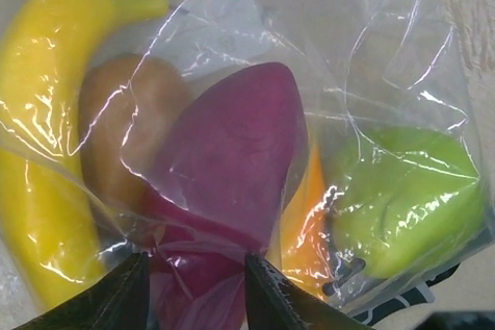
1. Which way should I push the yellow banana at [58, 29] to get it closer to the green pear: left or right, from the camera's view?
Right
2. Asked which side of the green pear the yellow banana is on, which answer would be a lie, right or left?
Right
